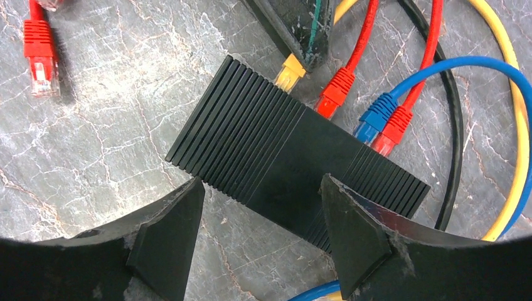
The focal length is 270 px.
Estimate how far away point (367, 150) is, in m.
0.154
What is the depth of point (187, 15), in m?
0.168
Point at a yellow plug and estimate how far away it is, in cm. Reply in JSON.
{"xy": [292, 72], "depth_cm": 15.0}
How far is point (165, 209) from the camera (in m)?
0.096
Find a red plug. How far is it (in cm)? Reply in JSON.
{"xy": [333, 95], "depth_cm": 15.7}
